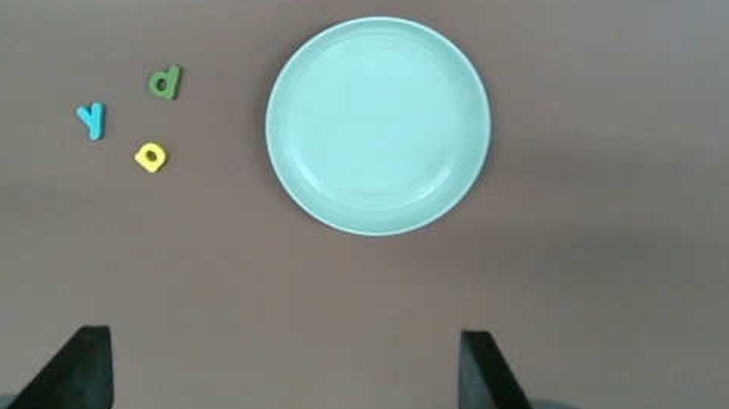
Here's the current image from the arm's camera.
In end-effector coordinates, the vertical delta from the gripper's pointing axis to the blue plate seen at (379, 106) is 3.5cm up.
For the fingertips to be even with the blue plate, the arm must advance 38.8cm.
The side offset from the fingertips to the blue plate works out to 5.9cm to the right.
